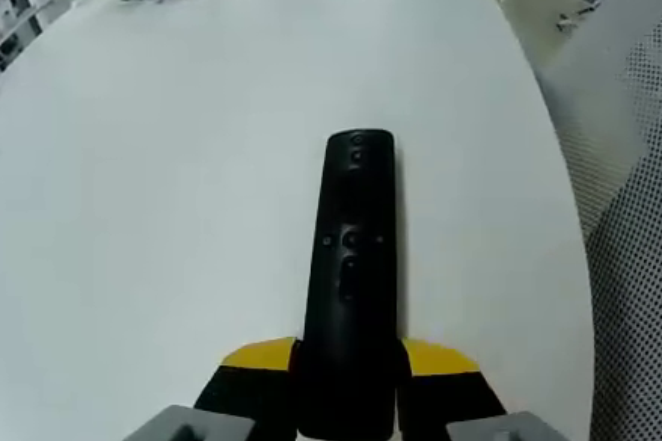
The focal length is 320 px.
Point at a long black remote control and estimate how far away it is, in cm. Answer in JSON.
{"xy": [346, 358], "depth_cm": 9.8}
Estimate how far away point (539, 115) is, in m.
0.200
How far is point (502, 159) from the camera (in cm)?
17.8
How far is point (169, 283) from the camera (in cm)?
14.1
